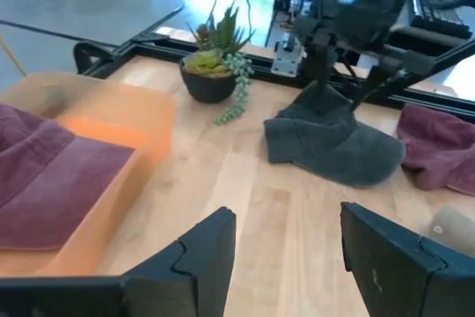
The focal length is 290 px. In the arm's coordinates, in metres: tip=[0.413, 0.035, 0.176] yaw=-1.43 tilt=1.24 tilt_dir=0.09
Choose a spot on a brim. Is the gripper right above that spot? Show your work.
Brim: pixel (34, 223)
Spot straight below the gripper: below the picture
Gap right in the picture ≈ -0.193 m
Gap up in the picture ≈ 0.088 m
Picture right, in the arm's axes = (cos(yaw), sin(yaw)) = (cos(-1.43), sin(-1.43)) = (0.140, -0.990)
Picture up, in the arm's axes = (-sin(yaw), cos(yaw)) = (0.990, 0.140)
Move = gap right × picture right + gap up × picture up = -0.193 × (0.140, -0.990) + 0.088 × (0.990, 0.140) = (0.060, 0.203) m
New position = tip + move = (0.413, 0.035) + (0.060, 0.203) = (0.473, 0.238) m
Length of the move = √(0.060² + 0.203²) = 0.212 m
Lined up (within 0.02 m)? 0.212 ≥ 0.02, so no
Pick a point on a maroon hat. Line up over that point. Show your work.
Maroon hat: pixel (461, 161)
Spot straight below the gripper: below the picture
Gap right in the picture ≈ 0.288 m
Gap up in the picture ≈ 0.227 m
Picture right, in the arm's axes = (cos(yaw), sin(yaw)) = (cos(-1.43), sin(-1.43)) = (0.140, -0.990)
Picture up, in the arm's axes = (-sin(yaw), cos(yaw)) = (0.990, 0.140)
Move = gap right × picture right + gap up × picture up = 0.288 × (0.140, -0.990) + 0.227 × (0.990, 0.140) = (0.265, -0.253) m
New position = tip + move = (0.413, 0.035) + (0.265, -0.253) = (0.678, -0.218) m
Length of the move = √(0.265² + (-0.253)²) = 0.366 m
Lined up already (within 0.02 m)? 0.366 ≥ 0.02, so no
